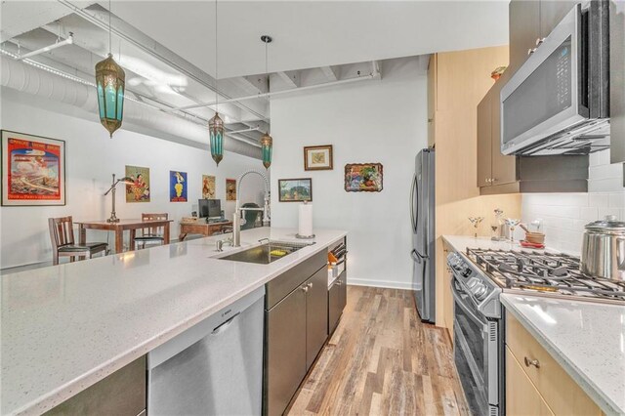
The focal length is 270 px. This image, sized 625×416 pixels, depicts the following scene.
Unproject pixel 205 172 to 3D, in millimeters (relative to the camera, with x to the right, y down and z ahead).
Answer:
(-3103, -1034, 7711)

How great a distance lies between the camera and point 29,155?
419 cm

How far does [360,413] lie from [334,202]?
288 centimetres

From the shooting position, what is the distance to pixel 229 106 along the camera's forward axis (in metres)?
5.20

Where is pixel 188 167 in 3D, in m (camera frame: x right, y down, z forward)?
(-3.32, -1.09, 7.15)

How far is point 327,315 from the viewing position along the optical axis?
231cm

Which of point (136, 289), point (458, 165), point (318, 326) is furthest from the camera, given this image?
point (458, 165)

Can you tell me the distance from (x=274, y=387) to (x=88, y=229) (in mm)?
5511

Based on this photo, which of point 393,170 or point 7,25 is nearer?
point 7,25

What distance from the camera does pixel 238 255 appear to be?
1857mm

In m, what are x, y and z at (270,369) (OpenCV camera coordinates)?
(-0.21, 0.81, 1.33)

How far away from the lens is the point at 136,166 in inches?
229

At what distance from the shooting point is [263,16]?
2.30m

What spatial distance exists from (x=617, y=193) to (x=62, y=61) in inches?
226

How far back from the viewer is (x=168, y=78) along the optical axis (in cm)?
374

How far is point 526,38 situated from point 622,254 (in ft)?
4.02

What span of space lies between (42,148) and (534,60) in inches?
245

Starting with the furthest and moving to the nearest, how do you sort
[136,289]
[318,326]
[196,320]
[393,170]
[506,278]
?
[393,170] > [318,326] > [506,278] > [136,289] > [196,320]

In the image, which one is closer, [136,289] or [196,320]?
[196,320]

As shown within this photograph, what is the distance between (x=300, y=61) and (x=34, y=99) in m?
4.41

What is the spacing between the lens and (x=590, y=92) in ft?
3.00

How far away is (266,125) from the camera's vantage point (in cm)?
714
